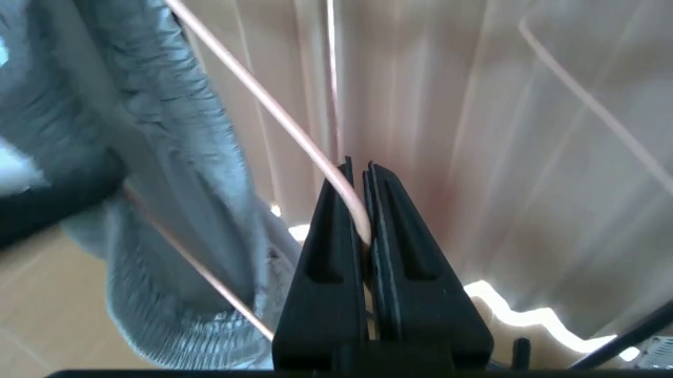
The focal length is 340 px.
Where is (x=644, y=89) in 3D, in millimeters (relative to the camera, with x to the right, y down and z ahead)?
(421, -139, 462)

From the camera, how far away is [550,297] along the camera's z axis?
0.852 m

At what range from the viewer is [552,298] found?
85.3 cm

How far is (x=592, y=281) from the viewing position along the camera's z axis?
74.7cm

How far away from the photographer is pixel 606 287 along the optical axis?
29.27 inches

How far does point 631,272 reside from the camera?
68.6 centimetres

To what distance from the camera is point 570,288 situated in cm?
79.5

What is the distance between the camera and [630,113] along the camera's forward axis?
49.0 cm

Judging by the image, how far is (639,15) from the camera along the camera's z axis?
1.337ft

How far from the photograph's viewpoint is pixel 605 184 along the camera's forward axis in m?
0.584
